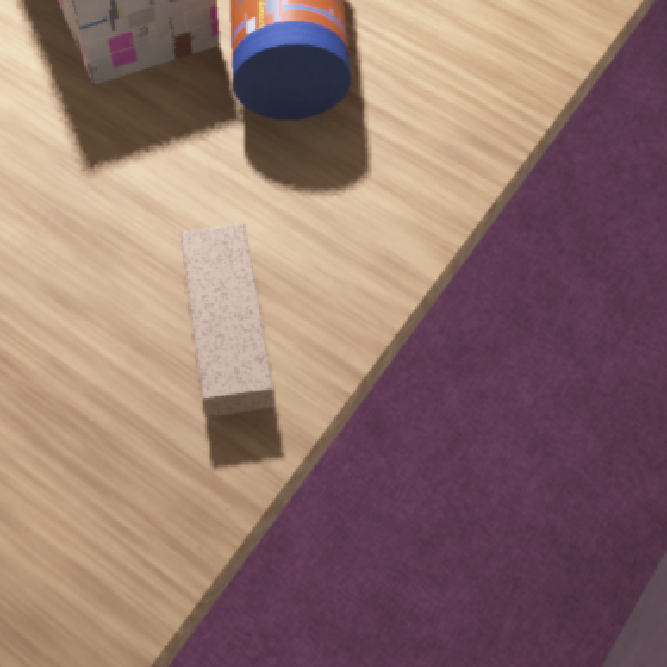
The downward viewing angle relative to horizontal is 65 deg.
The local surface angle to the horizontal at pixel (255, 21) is 36 deg.
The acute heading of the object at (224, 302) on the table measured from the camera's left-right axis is 80 deg.
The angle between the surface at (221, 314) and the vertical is 90 deg.
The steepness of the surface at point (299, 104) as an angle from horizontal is 90 deg.
